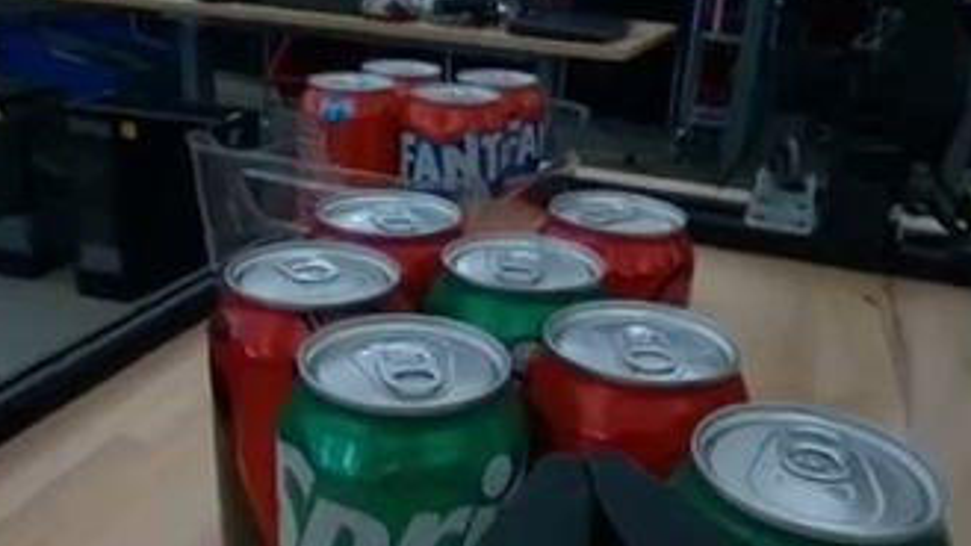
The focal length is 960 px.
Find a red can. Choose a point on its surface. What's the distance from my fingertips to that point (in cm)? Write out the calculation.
Where the fingertips would meet: at (577, 498), depth ≈ 11.0 cm
Red can: at (621, 222), depth ≈ 36.9 cm
Ahead = object depth - fingertip depth = 36.9 - 11.0 = 25.9 cm
Right of the fingertips ≈ 4.1 cm
Down from the fingertips ≈ -6.1 cm
Total distance = sqrt(ahead^2 + right^2 + down^2) = sqrt(25.9^2 + 4.1^2 + (-6.1)^2) = 26.9 cm
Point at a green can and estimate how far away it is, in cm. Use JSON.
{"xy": [807, 479], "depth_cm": 21.1}
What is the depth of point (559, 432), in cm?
25.1
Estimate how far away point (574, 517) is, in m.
0.086
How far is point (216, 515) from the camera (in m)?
0.391
